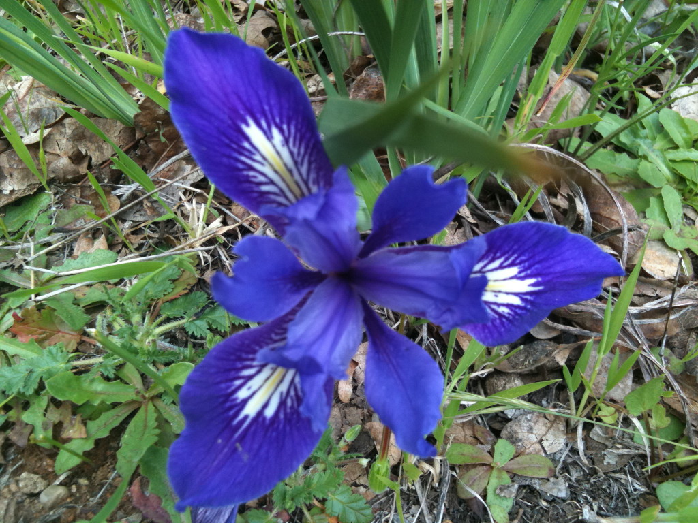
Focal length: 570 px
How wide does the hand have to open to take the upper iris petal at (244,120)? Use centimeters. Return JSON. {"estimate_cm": 2.1}
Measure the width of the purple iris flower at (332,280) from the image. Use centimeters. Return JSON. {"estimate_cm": 7.2}
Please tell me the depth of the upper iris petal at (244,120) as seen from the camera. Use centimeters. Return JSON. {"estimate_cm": 9.2}
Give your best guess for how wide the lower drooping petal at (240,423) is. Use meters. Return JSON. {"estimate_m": 0.022}
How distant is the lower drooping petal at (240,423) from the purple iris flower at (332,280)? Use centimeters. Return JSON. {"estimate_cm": 2.8}
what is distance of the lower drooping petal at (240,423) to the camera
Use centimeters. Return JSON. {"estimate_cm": 9.2}
